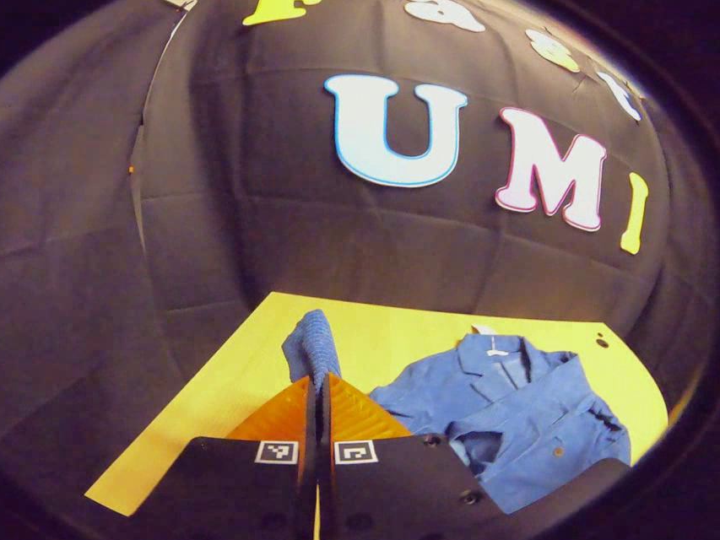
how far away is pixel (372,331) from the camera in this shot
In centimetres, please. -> 57.8
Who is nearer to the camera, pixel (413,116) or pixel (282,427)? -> pixel (282,427)
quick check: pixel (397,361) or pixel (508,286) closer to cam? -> pixel (397,361)
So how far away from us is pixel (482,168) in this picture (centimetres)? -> 56.3
